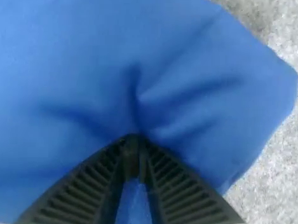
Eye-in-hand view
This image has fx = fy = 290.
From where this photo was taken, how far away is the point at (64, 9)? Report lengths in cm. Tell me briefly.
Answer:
12.1 centimetres, roughly.
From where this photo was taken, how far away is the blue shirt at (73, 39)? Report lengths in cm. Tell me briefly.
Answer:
12.4 centimetres, roughly.
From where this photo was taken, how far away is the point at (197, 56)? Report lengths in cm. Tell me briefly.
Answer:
12.6 centimetres, roughly.
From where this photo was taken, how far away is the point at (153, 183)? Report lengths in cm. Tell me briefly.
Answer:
10.2 centimetres, roughly.
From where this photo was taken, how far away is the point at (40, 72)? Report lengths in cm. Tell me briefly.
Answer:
12.5 centimetres, roughly.
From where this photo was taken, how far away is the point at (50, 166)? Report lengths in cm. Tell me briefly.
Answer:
13.3 centimetres, roughly.
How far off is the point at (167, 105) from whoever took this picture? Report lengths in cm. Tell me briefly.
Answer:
The depth is 12.9 centimetres.
